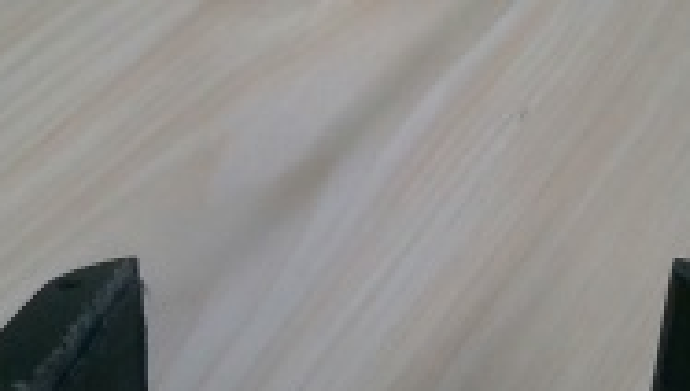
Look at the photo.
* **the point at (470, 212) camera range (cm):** 17.7
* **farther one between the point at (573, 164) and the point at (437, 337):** point at (573, 164)
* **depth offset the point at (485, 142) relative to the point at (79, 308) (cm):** 10.3
